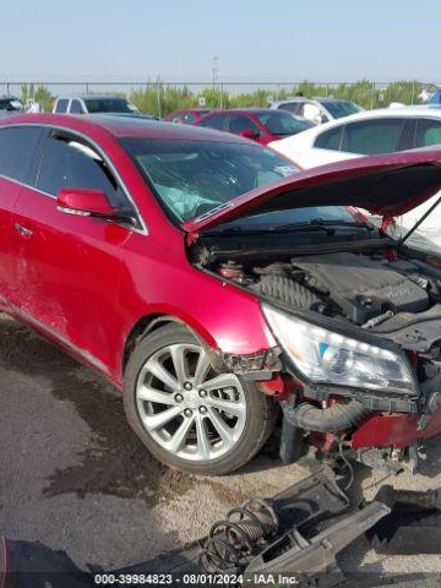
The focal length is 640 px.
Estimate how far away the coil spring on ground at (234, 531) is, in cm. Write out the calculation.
Opposite edges: (203, 569), (273, 503)
Physical size: about 38.4 cm
Apparent size = sqrt((273 - 203)^2 + (569 - 503)^2) = 96 px
Depth = focal length * physical size / apparent size = 640 * 38.4 / 96 = 256.0 cm
